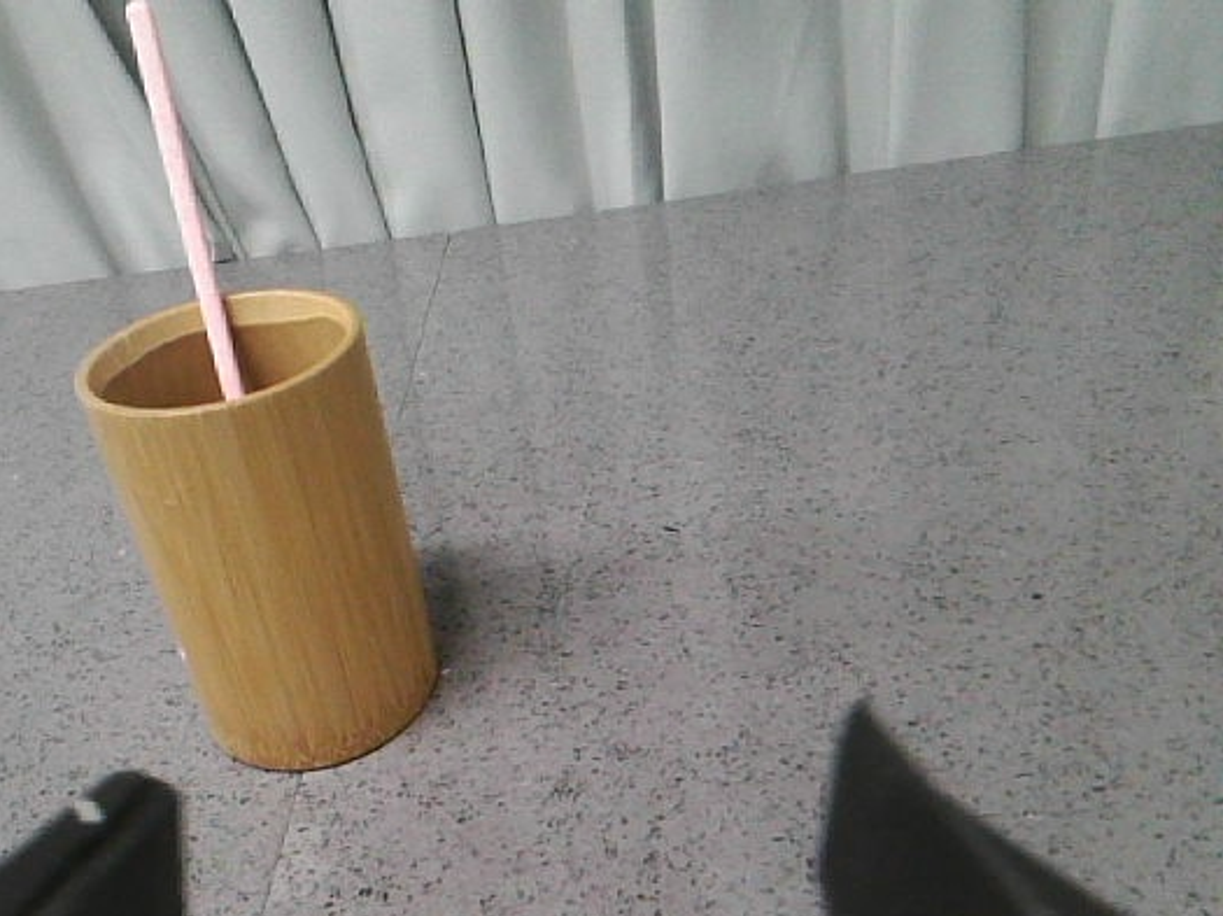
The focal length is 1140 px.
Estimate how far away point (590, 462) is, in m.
0.493
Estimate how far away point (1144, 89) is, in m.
0.680
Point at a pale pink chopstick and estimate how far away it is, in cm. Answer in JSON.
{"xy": [182, 196], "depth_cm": 33.5}
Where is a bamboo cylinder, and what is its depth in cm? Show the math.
Position in the image: (264, 525)
Endpoints: (144, 560), (398, 502)
Size in the image = sqrt((398 - 144)**2 + (560 - 502)**2) = 261 px
Real size ~ 7.5 cm
Distance from the camera = focal length * real size / size in the image = 1140 * 7.5 / 261 = 32.8 cm
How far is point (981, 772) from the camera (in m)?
0.323
